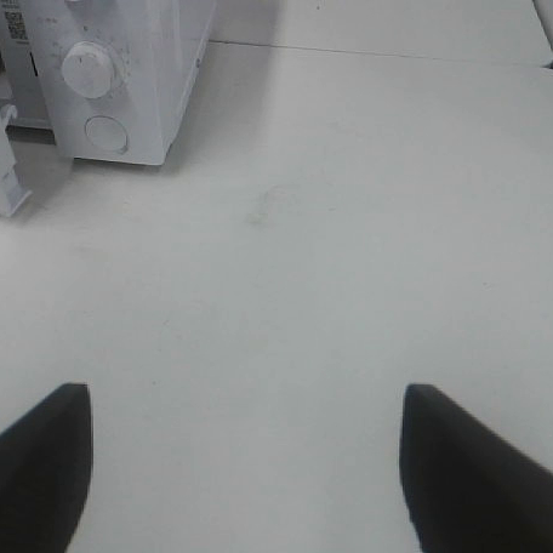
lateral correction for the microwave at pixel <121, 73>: Left: 9cm.
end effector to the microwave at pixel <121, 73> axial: 38cm.
